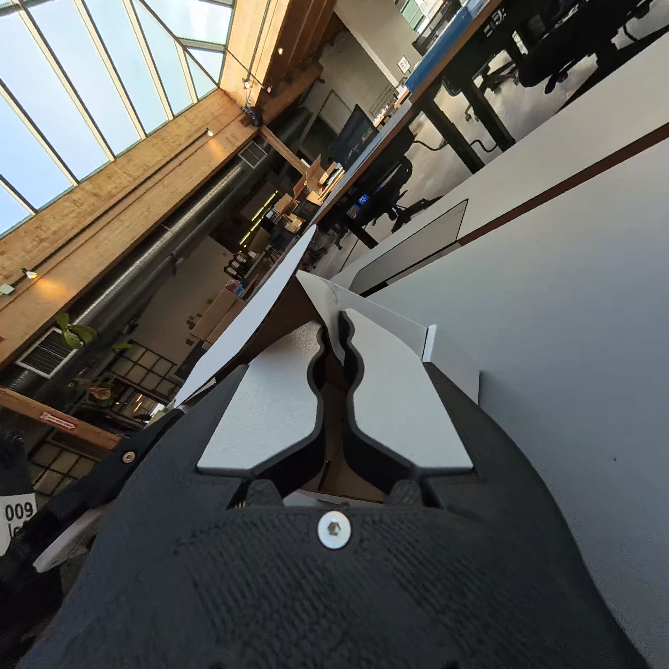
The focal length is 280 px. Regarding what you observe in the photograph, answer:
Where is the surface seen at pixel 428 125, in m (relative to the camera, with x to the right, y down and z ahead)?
(1.639, -3.667, 4.918)

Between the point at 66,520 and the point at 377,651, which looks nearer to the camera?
the point at 377,651

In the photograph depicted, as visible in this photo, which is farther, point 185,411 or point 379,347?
point 185,411

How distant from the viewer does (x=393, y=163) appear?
162.0cm

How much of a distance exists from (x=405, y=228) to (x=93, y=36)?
22.900ft

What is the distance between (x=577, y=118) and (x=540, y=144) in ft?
0.111

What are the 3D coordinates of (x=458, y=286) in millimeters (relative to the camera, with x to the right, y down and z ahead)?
(124, -48, 280)

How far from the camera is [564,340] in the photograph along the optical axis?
165 millimetres

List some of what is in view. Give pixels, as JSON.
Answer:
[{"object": "box", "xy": [380, 318]}]

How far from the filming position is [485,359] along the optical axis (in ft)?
0.660

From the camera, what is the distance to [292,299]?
11.8 cm

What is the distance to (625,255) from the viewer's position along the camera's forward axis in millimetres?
167

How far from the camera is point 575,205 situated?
0.727 feet

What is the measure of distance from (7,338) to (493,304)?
6184 millimetres

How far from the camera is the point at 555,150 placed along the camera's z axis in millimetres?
289

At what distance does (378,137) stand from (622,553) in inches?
85.37

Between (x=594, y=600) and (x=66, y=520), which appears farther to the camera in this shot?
(x=66, y=520)

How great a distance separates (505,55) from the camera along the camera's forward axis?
366.9 centimetres
